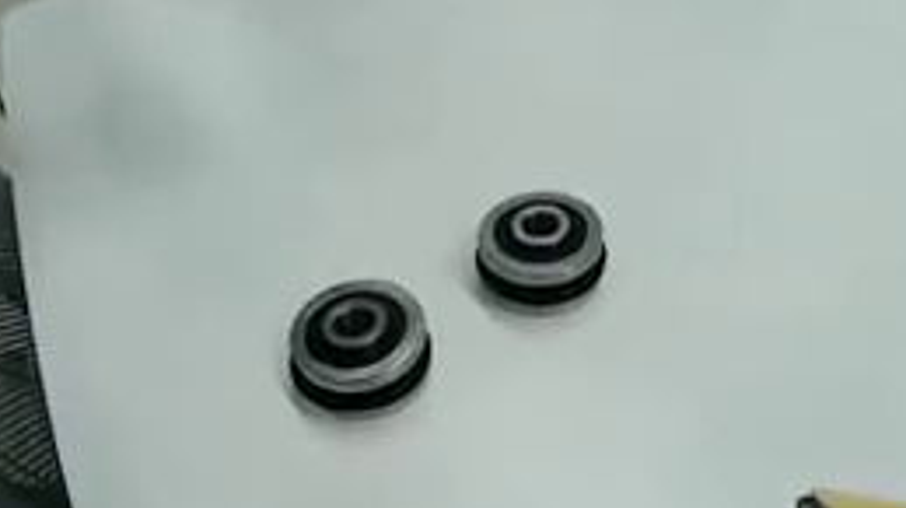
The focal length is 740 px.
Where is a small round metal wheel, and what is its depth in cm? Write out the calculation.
Pixel: (362, 331)
Edges: (292, 346), (428, 346)
Size in the image = 428 - 292 = 136 px
True size ≈ 4.1 cm
Distance = focal length × true size / size in the image = 740 × 4.1 / 136 = 22.3 cm
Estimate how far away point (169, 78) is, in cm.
42.4
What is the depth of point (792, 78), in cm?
31.4
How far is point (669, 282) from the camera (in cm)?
23.3
